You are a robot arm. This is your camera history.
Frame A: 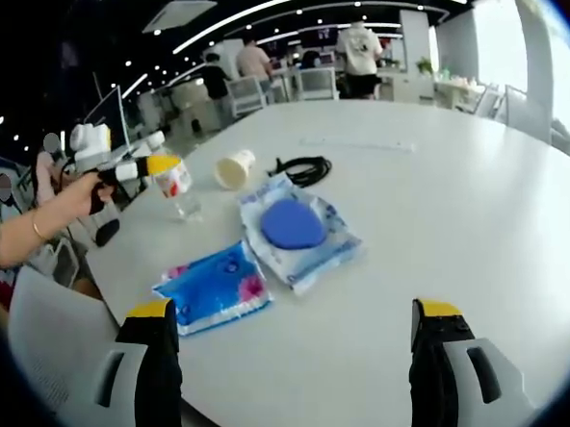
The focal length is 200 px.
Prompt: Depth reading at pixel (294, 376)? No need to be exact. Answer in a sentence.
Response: The depth of pixel (294, 376) is 14 cm.

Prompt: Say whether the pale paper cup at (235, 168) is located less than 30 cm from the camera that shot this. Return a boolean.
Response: false

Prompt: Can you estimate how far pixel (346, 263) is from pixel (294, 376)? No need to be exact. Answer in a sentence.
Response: Between pixel (294, 376) and pixel (346, 263), the distance is 14 cm.

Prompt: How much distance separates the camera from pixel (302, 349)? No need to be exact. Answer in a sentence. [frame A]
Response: By my estimate, pixel (302, 349) is 16 cm from the camera.

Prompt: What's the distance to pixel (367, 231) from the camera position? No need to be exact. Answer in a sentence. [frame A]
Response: The z-distance from the camera to pixel (367, 231) is 26 cm.

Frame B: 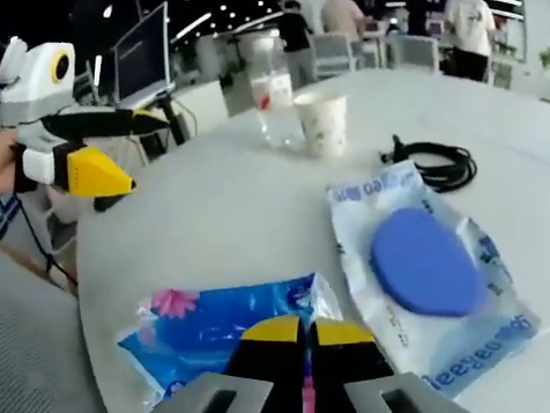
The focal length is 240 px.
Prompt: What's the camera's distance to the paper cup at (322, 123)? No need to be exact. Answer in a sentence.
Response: The paper cup at (322, 123) has a depth from the camera of 29 cm.

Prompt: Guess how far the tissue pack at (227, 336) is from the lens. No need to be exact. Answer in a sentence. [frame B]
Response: The depth of the tissue pack at (227, 336) is 14 cm.

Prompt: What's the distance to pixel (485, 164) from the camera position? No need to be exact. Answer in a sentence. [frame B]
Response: The distance from the camera to pixel (485, 164) is 23 cm.

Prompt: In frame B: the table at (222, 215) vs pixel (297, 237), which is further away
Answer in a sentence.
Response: Of the pair the table at (222, 215) and pixel (297, 237), the one farther out is the table at (222, 215).

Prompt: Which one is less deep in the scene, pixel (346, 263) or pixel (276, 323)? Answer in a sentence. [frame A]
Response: Of pixel (276, 323) and pixel (346, 263), the one nearer the lens is pixel (276, 323).

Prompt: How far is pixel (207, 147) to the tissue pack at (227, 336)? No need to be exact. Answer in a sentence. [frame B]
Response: A straight line from pixel (207, 147) to the tissue pack at (227, 336) would be 41 cm long.

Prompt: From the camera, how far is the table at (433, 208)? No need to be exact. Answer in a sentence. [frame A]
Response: The camera sees the table at (433, 208) at a depth of 25 cm.

